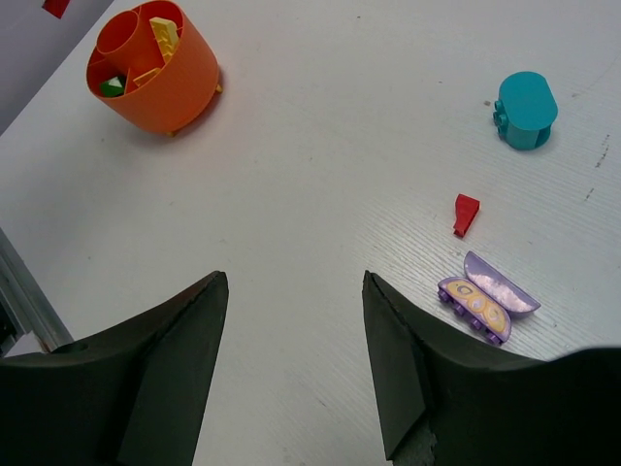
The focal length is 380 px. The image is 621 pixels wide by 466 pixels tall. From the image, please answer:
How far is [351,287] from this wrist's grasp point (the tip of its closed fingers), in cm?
21.7

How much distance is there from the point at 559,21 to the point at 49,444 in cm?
49.4

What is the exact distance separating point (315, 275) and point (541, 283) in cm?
19.6

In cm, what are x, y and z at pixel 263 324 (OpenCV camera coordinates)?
(-4.7, 8.6, 37.9)

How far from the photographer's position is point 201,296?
115 mm

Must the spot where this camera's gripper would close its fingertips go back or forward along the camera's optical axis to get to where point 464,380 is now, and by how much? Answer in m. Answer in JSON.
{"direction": "back", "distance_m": 0.095}

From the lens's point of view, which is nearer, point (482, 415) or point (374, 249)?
point (482, 415)

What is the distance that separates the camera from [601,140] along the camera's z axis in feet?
1.066

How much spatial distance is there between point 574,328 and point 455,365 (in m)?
0.290

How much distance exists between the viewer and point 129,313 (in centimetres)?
44.4

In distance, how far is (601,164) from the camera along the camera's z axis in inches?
12.54

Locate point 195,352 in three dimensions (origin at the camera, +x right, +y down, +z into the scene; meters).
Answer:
(-0.033, 0.033, 0.109)

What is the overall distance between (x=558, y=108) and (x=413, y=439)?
374 millimetres

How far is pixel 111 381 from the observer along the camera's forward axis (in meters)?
0.063

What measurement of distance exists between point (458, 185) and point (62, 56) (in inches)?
30.45

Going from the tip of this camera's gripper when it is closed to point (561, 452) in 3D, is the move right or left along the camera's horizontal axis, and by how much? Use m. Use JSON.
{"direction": "right", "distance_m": 0.033}

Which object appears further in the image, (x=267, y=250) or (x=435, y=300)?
(x=267, y=250)

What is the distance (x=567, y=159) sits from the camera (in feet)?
1.081

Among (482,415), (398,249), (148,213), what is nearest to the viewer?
(482,415)

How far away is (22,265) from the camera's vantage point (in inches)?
21.37

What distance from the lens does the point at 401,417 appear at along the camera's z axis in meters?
0.090

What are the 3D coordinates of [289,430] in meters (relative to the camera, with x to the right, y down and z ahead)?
(-0.019, 0.170, 0.336)

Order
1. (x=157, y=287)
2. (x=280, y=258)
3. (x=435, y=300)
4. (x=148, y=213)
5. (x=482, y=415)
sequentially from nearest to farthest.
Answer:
1. (x=482, y=415)
2. (x=435, y=300)
3. (x=280, y=258)
4. (x=157, y=287)
5. (x=148, y=213)

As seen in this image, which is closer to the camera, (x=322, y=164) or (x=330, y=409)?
(x=330, y=409)

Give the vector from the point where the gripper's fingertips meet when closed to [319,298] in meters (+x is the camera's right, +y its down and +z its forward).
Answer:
(0.015, 0.041, 0.218)

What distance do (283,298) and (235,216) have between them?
118mm

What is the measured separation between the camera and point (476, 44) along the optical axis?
39.9 centimetres
